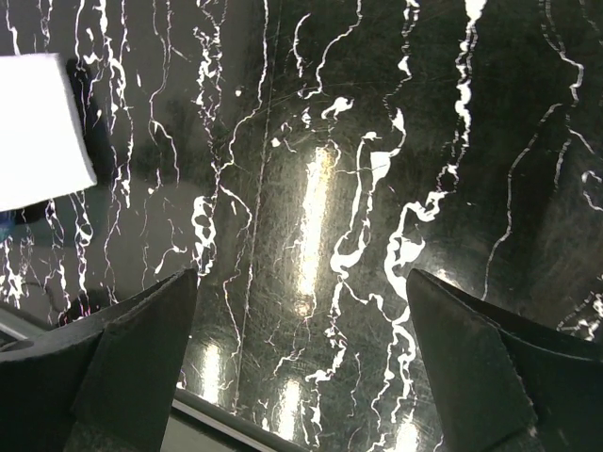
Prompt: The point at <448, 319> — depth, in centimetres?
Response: 10.9

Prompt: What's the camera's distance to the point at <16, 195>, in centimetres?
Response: 33.5

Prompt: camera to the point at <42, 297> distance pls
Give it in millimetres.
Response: 440

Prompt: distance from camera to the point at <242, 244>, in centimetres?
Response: 30.5

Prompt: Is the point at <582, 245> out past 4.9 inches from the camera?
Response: yes

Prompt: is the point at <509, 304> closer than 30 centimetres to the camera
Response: yes

